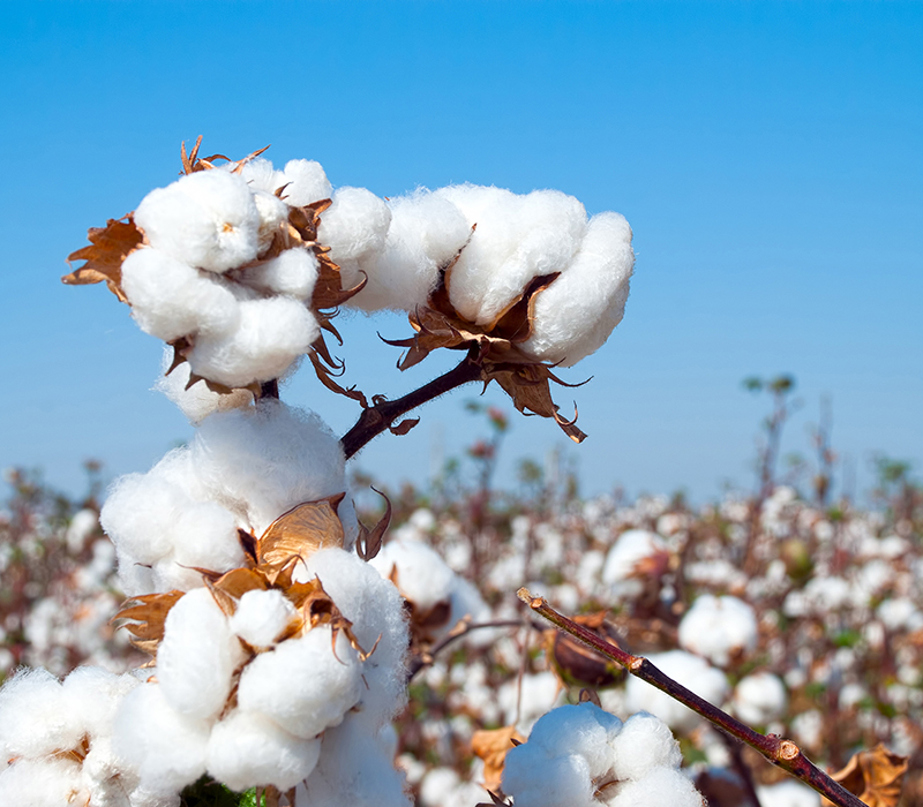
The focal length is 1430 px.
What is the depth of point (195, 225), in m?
0.307
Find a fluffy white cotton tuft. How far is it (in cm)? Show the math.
Location: (585, 295)
Edge pixels: (549, 361), (624, 219)
Span in the image = sqrt((624 - 549)^2 + (361 - 219)^2) = 161 px
True span: about 4.1 cm
Depth = focal length * true span / span in the image = 1430 * 4.1 / 161 = 36.4 cm
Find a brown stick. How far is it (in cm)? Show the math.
Location: (405, 405)
Edge pixels: (340, 444), (477, 363)
Span in the image = sqrt((477 - 340)^2 + (444 - 363)^2) = 159 px
True span: about 4.0 cm
Depth = focal length * true span / span in the image = 1430 * 4.0 / 159 = 36.0 cm
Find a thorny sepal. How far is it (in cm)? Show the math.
Location: (490, 346)
Edge pixels: (421, 307), (585, 436)
Span in the image = sqrt((585 - 421)^2 + (436 - 307)^2) = 209 px
True span: about 5.4 cm
Depth = focal length * true span / span in the image = 1430 * 5.4 / 209 = 36.9 cm
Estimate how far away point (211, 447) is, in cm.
33.3
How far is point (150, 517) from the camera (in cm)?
32.8
